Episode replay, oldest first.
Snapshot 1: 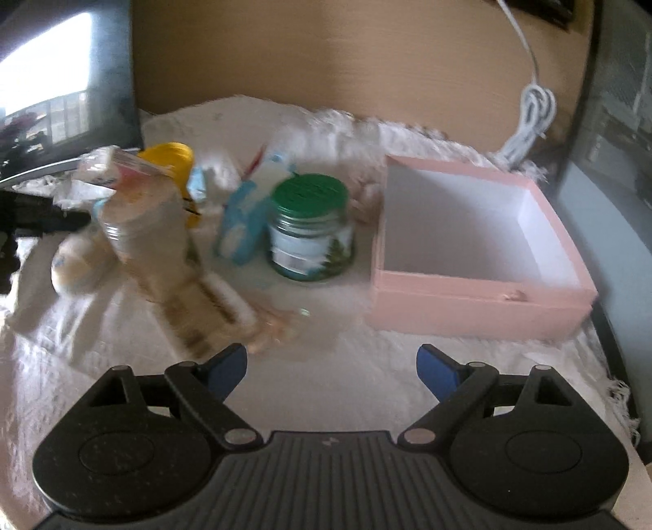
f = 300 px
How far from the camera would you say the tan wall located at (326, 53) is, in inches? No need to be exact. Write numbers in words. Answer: twelve inches
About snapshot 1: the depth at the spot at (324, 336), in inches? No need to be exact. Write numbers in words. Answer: nine inches
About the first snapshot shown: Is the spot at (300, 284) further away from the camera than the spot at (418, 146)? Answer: no
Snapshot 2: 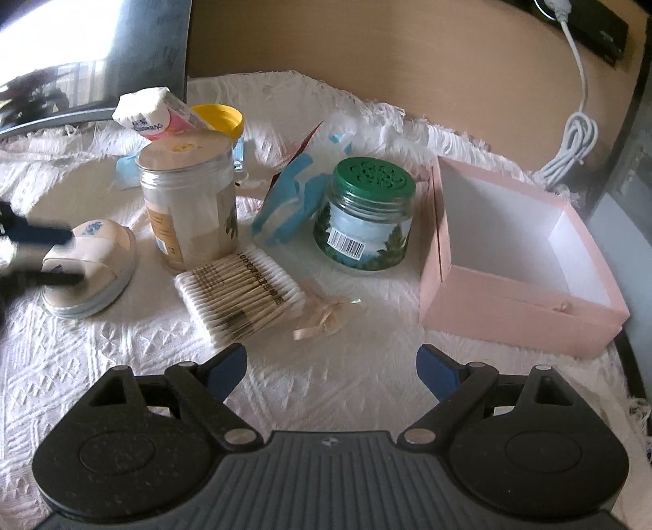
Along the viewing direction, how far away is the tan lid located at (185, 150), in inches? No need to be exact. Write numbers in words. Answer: seven inches
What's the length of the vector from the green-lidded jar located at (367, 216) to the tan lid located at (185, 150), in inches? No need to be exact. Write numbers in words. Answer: six inches
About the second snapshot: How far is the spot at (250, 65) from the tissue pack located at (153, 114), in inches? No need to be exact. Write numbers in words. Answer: ten inches
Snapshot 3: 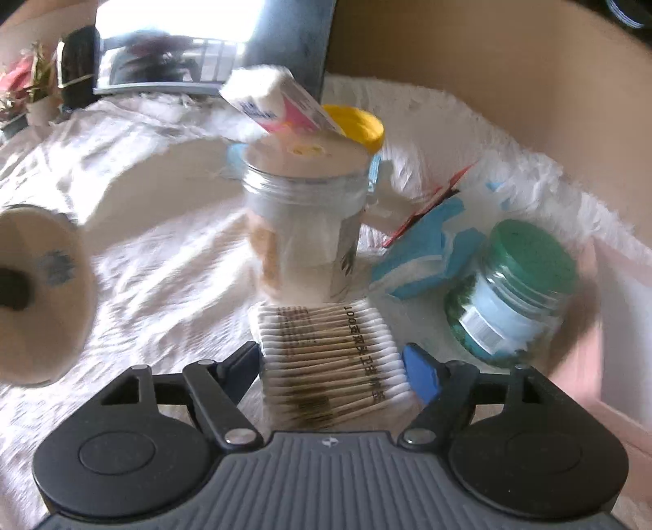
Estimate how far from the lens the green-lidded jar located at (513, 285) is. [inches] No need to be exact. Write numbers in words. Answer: five inches
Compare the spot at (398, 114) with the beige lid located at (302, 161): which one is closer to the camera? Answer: the beige lid located at (302, 161)
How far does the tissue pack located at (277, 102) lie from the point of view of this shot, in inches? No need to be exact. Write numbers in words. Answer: six inches
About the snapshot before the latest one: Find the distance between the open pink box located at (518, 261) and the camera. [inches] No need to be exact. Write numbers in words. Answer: twelve inches
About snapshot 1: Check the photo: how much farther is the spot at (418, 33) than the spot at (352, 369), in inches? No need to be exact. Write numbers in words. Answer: two inches
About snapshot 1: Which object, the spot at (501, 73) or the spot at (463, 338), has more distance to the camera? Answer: the spot at (501, 73)
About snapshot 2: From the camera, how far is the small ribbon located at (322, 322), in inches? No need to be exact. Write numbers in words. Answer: eight inches
